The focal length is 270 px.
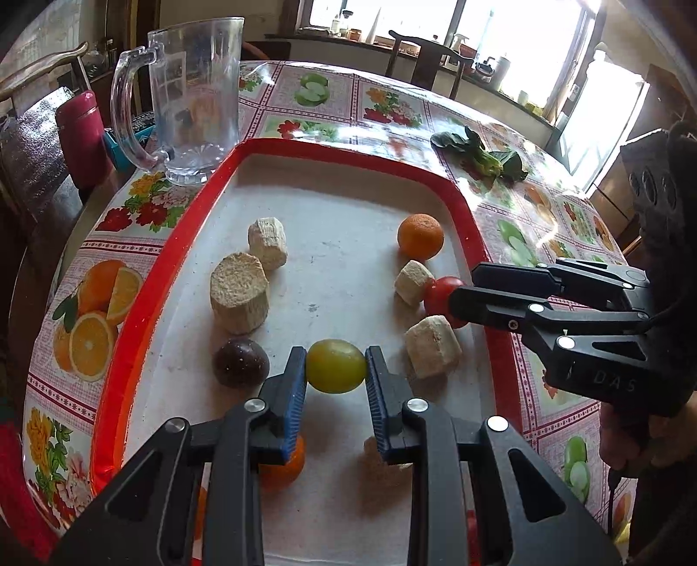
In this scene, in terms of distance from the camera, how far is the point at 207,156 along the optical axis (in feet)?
0.653

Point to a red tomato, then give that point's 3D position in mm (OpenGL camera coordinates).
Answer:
(438, 294), at (62, -5, -152)

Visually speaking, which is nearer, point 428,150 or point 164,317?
point 164,317

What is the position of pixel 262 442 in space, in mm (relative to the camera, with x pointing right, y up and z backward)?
(-21, -46, -67)

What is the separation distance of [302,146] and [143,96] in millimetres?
1688

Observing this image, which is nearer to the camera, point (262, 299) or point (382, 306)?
point (262, 299)

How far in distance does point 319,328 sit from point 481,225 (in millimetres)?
211

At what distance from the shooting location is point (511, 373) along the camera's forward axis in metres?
0.125

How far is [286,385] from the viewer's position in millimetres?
89

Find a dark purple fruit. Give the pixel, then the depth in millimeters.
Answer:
(240,362), 110 millimeters

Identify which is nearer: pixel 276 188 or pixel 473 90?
pixel 276 188

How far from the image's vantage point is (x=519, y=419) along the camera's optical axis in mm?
106

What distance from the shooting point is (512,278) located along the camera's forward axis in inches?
5.38

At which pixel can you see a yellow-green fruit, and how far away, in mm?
(335, 366), 107 mm

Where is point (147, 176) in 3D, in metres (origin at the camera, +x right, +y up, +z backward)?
(-0.193, 0.113, -0.211)

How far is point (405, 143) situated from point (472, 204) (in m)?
0.123

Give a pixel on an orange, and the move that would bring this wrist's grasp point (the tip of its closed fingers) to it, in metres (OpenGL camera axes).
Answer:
(420, 236), offset (0.059, 0.068, -0.045)

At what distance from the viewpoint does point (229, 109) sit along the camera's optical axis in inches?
7.24

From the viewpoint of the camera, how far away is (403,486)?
0.106 m

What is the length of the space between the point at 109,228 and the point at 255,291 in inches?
6.56

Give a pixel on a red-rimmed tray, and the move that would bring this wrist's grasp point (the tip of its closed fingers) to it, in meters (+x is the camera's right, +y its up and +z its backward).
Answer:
(341, 196), offset (0.006, 0.111, -0.091)

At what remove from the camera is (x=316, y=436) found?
0.117 meters

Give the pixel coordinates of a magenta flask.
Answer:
(82, 135)
